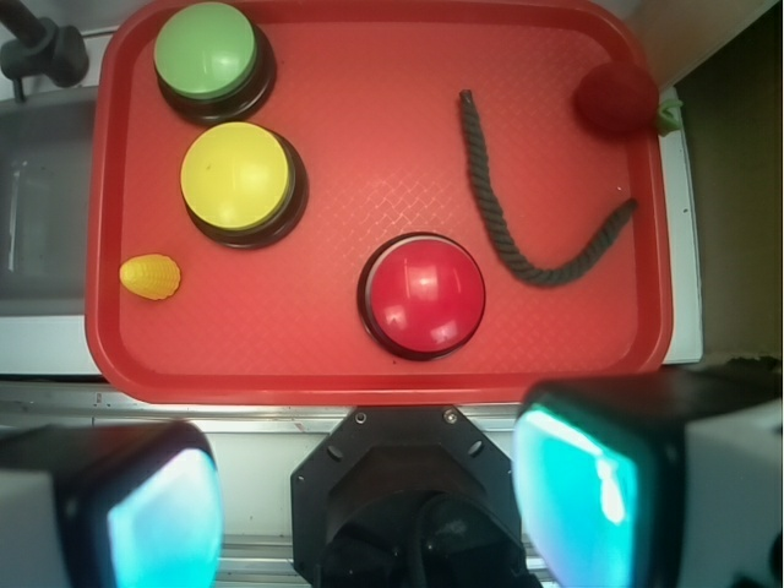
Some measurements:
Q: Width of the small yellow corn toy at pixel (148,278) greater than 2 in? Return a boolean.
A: false
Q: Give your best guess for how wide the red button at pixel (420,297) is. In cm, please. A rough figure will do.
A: about 8 cm
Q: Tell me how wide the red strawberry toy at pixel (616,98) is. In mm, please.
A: about 57 mm
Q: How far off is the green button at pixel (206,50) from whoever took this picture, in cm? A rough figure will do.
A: about 26 cm
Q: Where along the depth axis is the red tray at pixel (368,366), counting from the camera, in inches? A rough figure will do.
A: about 11 in
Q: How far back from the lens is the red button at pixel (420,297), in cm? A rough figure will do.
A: about 25 cm
